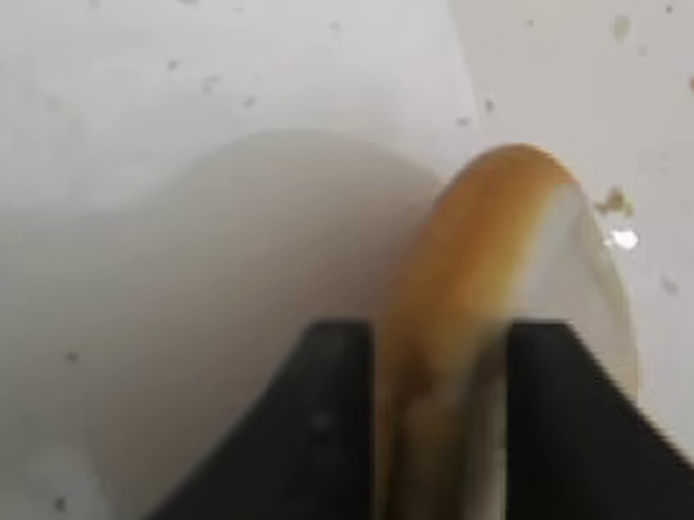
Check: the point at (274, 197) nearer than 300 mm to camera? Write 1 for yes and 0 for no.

1

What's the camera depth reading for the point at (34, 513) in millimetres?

175 mm

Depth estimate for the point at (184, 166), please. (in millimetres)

177 mm

